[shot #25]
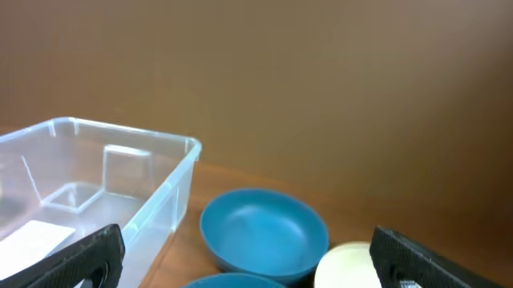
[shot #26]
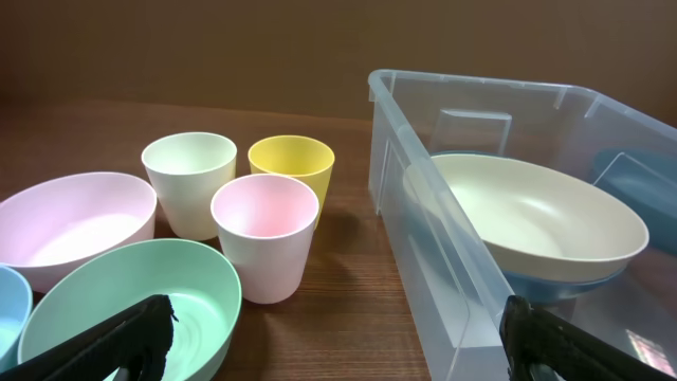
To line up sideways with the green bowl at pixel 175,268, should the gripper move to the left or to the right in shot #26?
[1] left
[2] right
1

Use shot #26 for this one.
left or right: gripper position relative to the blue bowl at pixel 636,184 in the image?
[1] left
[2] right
1

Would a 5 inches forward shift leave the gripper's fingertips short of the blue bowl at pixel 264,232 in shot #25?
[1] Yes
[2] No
1

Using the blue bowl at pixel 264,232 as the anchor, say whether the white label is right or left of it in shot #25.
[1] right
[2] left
2

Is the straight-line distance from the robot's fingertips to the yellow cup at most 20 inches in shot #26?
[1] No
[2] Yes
2

